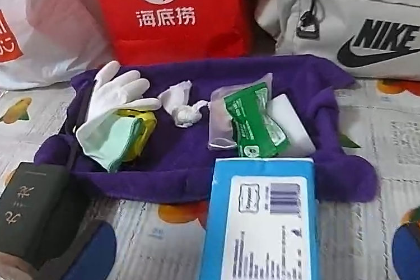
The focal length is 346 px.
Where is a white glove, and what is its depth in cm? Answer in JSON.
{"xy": [121, 91], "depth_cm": 40.2}
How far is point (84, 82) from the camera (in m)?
0.47
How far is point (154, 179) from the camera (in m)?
0.33
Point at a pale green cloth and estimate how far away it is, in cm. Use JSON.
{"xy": [113, 141], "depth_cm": 36.3}
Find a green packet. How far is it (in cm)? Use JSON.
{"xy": [256, 125], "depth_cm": 36.4}
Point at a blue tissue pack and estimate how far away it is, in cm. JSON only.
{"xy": [265, 239], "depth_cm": 25.0}
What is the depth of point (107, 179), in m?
0.33
